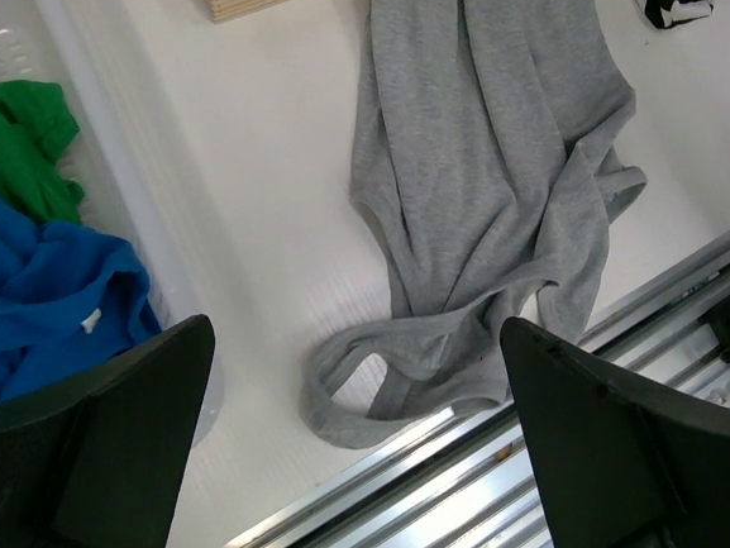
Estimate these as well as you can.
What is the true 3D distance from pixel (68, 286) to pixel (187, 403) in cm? I get 19 cm.
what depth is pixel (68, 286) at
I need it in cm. 27 cm or so.
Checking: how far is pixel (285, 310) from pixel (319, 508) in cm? About 14 cm.
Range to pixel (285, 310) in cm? Maybe 36 cm.
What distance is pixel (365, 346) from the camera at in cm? About 36 cm.
